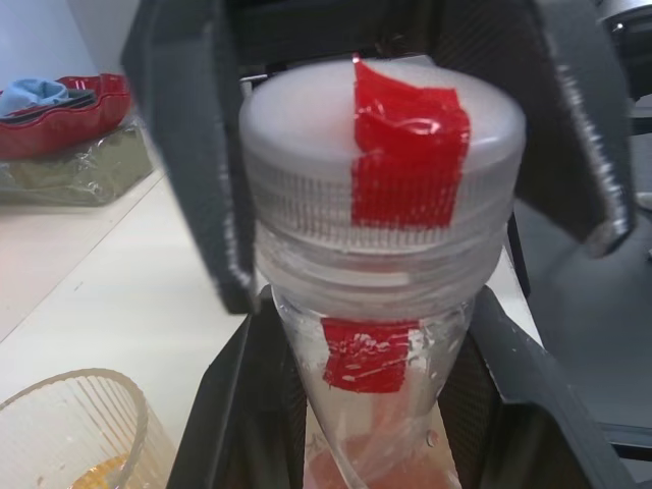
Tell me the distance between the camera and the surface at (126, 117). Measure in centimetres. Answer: 51.3
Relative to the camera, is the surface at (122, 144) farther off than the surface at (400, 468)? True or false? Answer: true
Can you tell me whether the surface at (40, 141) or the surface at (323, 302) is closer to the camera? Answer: surface at (323, 302)
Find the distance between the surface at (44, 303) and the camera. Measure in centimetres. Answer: 33.6
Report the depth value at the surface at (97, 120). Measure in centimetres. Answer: 46.1
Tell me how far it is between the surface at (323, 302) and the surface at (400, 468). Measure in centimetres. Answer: 5.4
